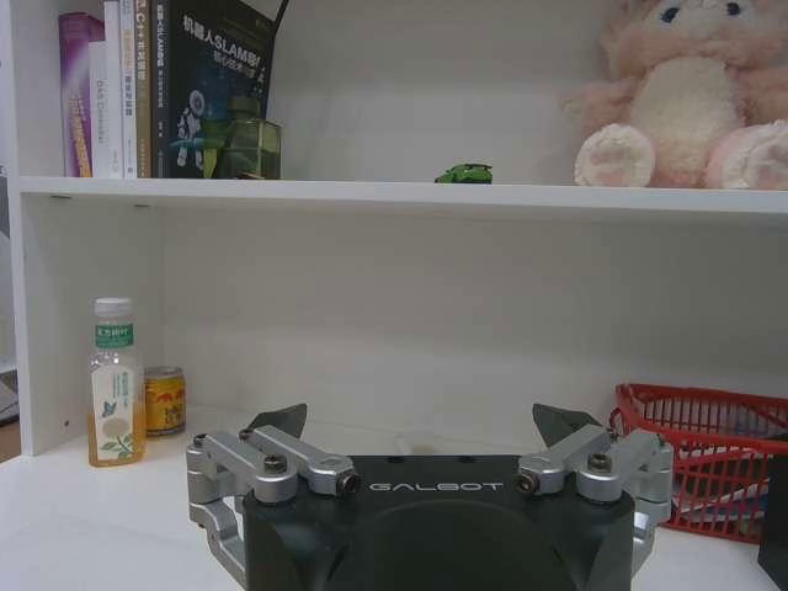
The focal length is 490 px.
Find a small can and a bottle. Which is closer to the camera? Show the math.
Small can: pixel (165, 384), depth: about 66.5 cm
Bottle: pixel (116, 411), depth: about 58.3 cm
Compare the depths: 58.3 < 66.5
Answer: bottle
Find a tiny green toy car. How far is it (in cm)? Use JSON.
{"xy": [463, 172], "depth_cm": 46.9}
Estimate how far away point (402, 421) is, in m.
0.739
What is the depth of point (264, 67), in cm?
71.0
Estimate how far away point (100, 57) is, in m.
0.587
